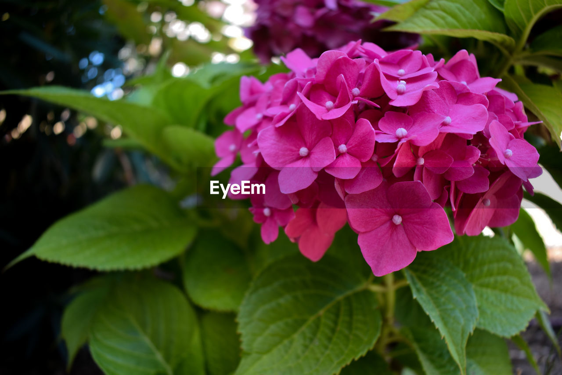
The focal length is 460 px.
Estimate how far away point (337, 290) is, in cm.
25.1
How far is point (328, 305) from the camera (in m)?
0.243
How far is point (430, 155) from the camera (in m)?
0.169
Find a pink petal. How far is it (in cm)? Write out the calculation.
Pixel: (387, 249)
Edge pixels: (357, 242), (415, 255)
Size in pixels = sqrt((415 - 357)**2 + (255 - 242)**2) = 59 px
Real size ~ 2.2 cm
Distance from the camera = focal length * real size / size in pixels = 460 * 2.2 / 59 = 17.2 cm
